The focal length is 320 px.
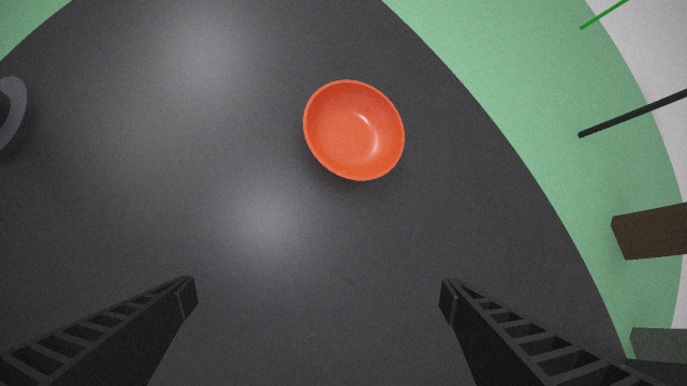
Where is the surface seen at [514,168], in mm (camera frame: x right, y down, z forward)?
(239, -34, 395)

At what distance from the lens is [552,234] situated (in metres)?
0.403

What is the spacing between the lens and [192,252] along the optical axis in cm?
24.9

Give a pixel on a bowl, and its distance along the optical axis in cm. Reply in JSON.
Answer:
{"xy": [353, 130], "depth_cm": 31.7}

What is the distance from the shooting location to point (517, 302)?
35.7 cm

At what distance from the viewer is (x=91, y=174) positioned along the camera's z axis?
227 mm

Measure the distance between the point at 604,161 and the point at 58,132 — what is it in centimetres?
282.9

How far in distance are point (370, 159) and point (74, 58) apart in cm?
34.8

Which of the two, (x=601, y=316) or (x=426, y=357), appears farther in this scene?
(x=601, y=316)

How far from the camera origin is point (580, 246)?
1.531m

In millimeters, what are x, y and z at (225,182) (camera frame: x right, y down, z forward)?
(-105, -9, 270)

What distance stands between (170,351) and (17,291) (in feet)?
0.573

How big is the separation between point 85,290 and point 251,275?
161 mm

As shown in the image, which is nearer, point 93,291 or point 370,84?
point 93,291

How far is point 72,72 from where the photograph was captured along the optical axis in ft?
0.753

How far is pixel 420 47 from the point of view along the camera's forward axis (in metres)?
0.378

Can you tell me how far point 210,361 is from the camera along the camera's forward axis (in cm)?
23.4

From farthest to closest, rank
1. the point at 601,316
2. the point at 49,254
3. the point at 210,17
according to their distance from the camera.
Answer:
1. the point at 601,316
2. the point at 210,17
3. the point at 49,254
